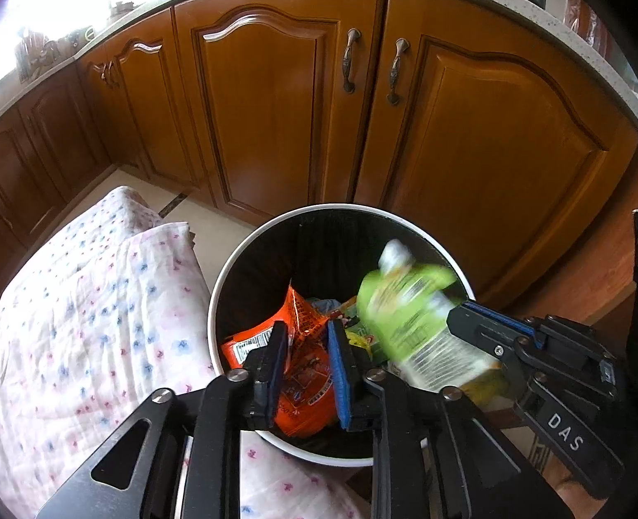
**does the spot at pixel x=134, y=389 sit closer to the lens than the spot at pixel x=231, y=104 does
True or false?**
true

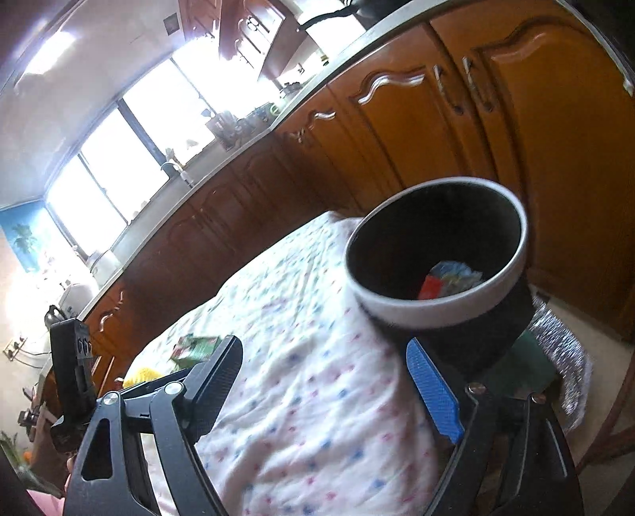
**does the spot at pixel x=487, y=97 sit closer to the lens than the spot at pixel x=309, y=361 does
True or false?**
false

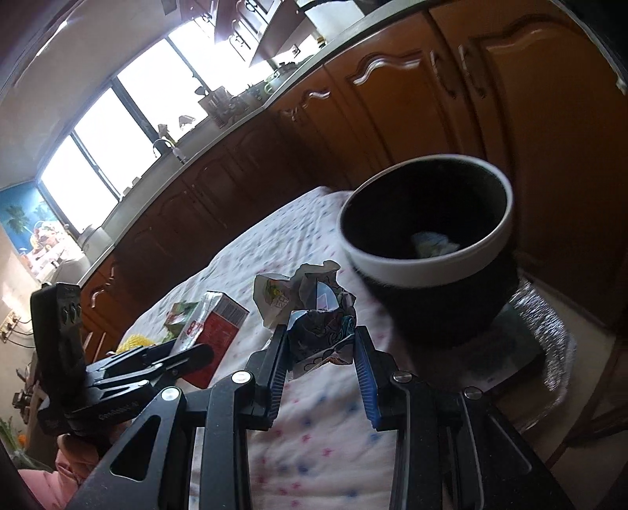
**does the spot at pixel x=461, y=324 sit closer to the lens than the spot at pixel x=381, y=444 does
True or false?**
false

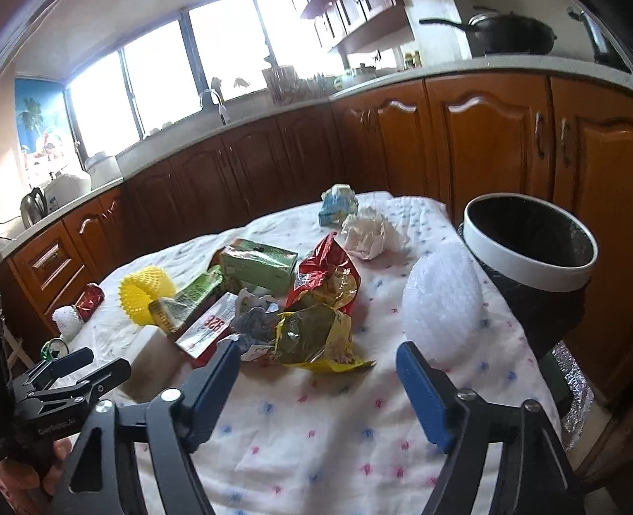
**does the spot at pixel x=488, y=401 sit closer to the lens than the spot at pixel x=476, y=155 does
True or false?**
true

